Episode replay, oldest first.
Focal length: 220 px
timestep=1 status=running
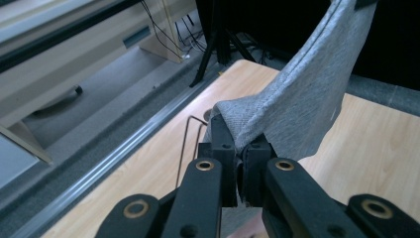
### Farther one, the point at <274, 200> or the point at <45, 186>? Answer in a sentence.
Out of the point at <274, 200> and the point at <45, 186>, the one further from the camera is the point at <45, 186>.

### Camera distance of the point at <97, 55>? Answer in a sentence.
The camera sees the point at <97, 55> at a depth of 4ft.

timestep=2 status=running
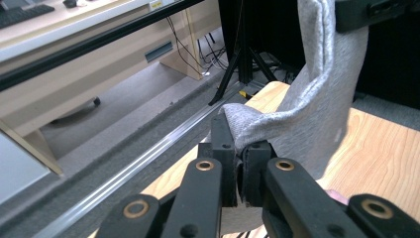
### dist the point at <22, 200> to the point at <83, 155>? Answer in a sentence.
distance from the point at <22, 200> to the point at <83, 155> is roughly 1ft

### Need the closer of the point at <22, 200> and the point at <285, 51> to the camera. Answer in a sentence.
Weighing the point at <22, 200> against the point at <285, 51> for camera distance, the nearer is the point at <22, 200>.

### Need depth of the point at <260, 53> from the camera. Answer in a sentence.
Judging by eye, the point at <260, 53> is 5ft from the camera.

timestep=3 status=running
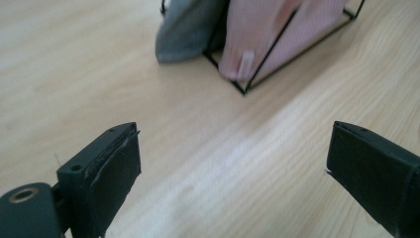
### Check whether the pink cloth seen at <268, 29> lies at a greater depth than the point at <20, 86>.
No

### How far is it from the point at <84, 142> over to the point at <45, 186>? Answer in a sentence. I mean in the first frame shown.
The point at <84, 142> and the point at <45, 186> sit about 1ft from each other.

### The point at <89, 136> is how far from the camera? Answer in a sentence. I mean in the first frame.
The camera is separated from the point at <89, 136> by 5ft.

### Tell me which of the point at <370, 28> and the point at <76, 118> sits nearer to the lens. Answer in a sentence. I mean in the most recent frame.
When the point at <370, 28> and the point at <76, 118> are compared by distance to the camera, the closer is the point at <76, 118>.

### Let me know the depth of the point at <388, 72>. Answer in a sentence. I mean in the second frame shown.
Looking through the camera, the point at <388, 72> is about 4ft away.

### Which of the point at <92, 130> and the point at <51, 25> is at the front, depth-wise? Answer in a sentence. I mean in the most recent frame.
Out of the point at <92, 130> and the point at <51, 25>, closest to the camera is the point at <92, 130>.

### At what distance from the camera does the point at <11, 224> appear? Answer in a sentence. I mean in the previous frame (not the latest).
Judging by eye, the point at <11, 224> is 4ft from the camera.

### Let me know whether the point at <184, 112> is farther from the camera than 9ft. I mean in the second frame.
No

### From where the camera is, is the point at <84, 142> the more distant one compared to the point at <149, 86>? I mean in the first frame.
No

